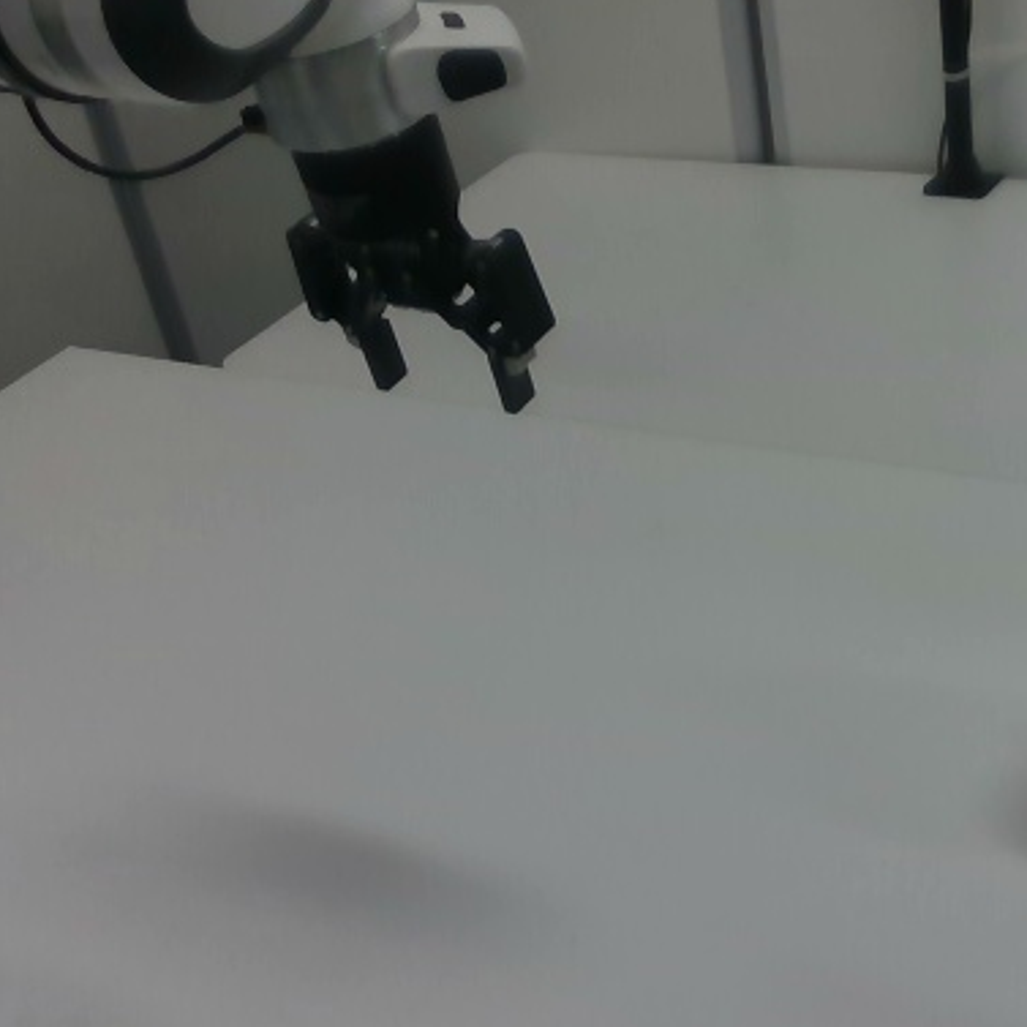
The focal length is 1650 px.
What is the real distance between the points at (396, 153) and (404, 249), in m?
0.063
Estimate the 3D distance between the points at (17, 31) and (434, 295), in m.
0.236
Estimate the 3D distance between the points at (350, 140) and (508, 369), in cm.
15.1
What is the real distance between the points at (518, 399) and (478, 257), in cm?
9.2
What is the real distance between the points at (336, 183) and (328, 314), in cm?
12.3
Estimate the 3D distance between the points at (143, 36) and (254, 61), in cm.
5.0
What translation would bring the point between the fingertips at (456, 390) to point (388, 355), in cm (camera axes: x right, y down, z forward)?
-4.1, -2.1, 1.2
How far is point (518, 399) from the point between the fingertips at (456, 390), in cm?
5.3
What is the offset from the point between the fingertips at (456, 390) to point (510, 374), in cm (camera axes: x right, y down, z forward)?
3.6, -0.5, -4.4
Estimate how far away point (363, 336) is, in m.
0.924
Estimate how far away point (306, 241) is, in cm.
88.9
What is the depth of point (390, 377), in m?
0.945
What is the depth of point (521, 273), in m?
0.848
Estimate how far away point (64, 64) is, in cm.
69.7
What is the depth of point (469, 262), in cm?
84.8
